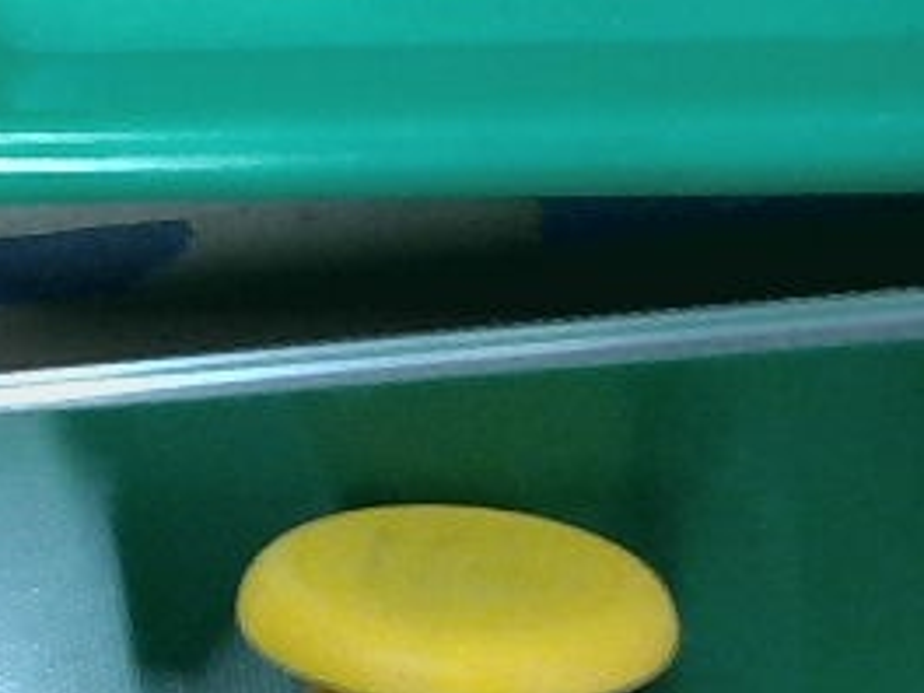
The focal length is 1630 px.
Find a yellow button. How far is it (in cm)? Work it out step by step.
Position in the image: (446, 617)
Edges: (239, 621), (677, 621)
Size in the image = 677 − 239 = 438 px
Physical size ≈ 4.3 cm
Distance = focal length × physical size / size in the image = 1630 × 4.3 / 438 = 16.0 cm
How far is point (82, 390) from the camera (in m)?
0.17
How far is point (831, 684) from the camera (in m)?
0.17
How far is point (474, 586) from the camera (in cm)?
15.7
